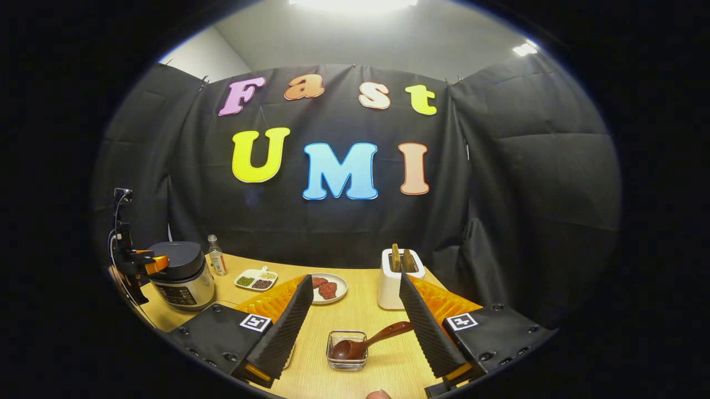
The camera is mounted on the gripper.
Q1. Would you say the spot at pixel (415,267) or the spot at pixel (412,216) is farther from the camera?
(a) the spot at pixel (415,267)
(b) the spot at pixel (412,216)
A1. (b) the spot at pixel (412,216)

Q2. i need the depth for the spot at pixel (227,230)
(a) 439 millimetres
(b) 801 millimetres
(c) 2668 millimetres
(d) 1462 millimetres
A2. (b) 801 millimetres

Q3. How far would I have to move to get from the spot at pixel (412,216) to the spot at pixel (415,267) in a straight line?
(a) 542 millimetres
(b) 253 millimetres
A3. (a) 542 millimetres

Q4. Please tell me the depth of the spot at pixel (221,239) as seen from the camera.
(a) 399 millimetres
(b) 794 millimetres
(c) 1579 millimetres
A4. (b) 794 millimetres

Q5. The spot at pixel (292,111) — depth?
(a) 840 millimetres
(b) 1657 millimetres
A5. (a) 840 millimetres

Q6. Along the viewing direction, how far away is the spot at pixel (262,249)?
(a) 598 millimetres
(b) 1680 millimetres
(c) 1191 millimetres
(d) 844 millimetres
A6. (d) 844 millimetres

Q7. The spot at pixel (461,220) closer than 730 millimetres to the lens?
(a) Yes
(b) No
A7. (b) No

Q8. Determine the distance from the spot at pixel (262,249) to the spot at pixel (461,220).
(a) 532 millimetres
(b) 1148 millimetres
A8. (b) 1148 millimetres

